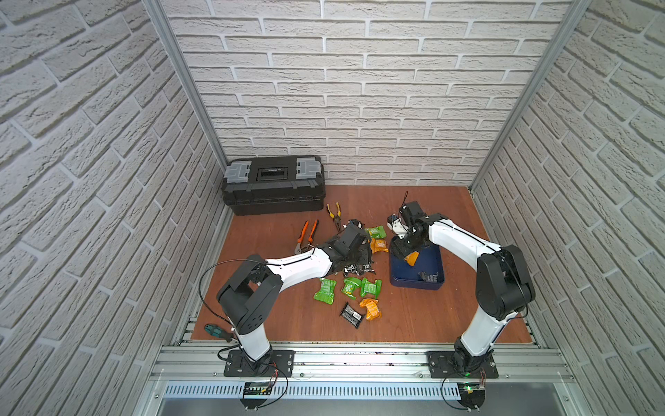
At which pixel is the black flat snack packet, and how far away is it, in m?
(351, 315), 0.833 m
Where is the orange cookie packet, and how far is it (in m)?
(372, 311), 0.843 m
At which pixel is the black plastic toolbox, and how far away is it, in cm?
(266, 184), 99.4 cm
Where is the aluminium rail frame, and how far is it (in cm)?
(358, 379), 73.6 cm
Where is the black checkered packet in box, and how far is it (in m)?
(432, 278), 0.911 m
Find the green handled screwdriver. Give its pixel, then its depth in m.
(208, 328), 0.793 m
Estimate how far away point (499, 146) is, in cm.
105.3
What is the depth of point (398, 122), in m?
1.01
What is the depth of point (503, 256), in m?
0.53
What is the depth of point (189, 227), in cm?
91.1
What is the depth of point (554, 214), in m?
0.79
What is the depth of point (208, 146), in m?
1.04
